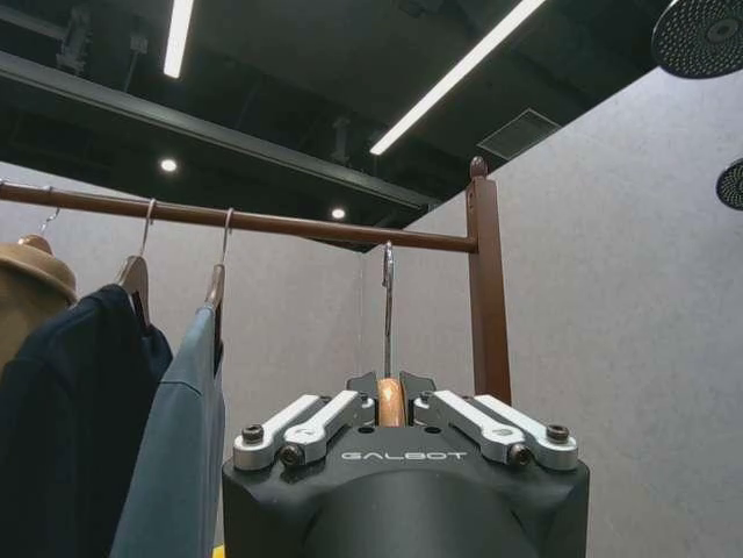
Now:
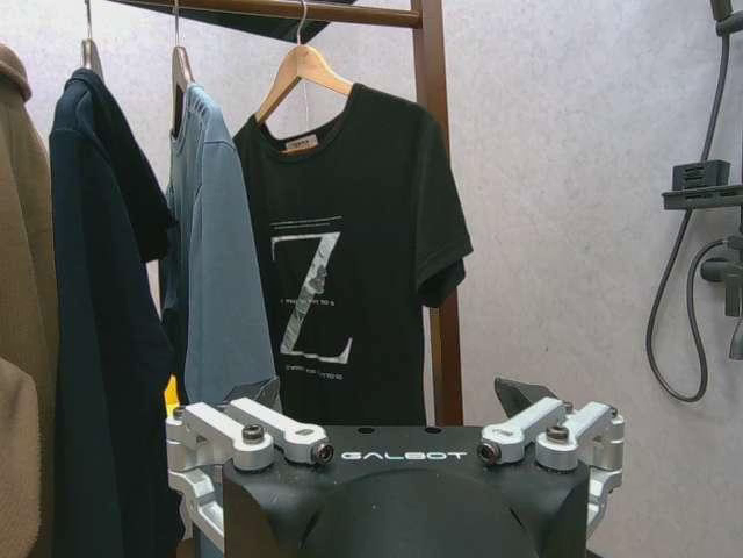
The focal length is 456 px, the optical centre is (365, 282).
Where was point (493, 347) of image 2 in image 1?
out of view
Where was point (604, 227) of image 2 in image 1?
[695, 476]
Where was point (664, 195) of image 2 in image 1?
out of view
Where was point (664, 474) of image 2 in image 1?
out of view
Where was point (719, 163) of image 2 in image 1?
out of view
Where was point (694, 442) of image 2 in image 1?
out of view
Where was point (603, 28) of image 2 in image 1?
[659, 260]
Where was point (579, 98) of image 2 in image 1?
[643, 325]
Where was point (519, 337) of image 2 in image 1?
out of view
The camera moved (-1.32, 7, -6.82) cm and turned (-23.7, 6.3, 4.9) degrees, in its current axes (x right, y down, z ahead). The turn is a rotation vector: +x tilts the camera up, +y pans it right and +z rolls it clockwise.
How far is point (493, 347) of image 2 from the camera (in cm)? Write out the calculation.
Match in image 1: out of view, so can't triangulate
Depth by eye ≈ 158.7 cm
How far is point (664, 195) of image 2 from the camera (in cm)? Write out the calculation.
Match in image 1: out of view, so can't triangulate
Depth by eye ≈ 99.6 cm
